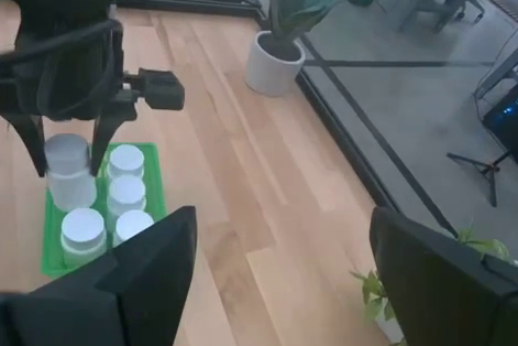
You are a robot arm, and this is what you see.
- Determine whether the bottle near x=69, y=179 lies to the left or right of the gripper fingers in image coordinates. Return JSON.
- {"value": "left"}
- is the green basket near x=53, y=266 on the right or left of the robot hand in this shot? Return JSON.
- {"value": "left"}
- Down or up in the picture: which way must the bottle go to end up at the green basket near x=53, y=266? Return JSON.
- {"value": "down"}
